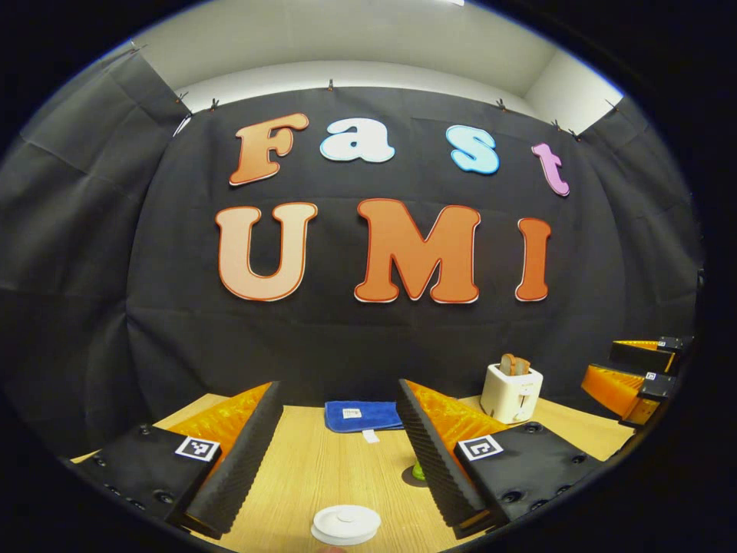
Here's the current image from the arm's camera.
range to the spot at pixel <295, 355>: 0.641 metres
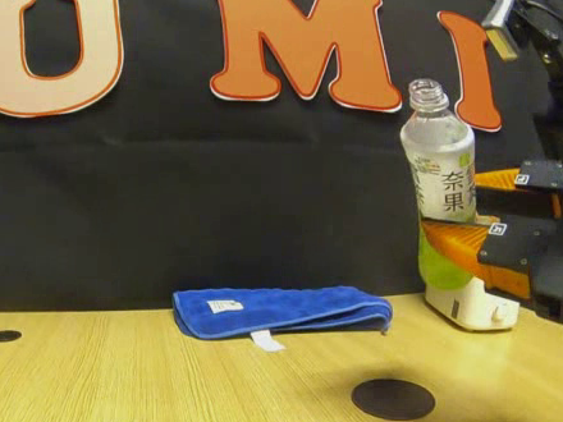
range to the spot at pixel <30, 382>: 0.361 metres
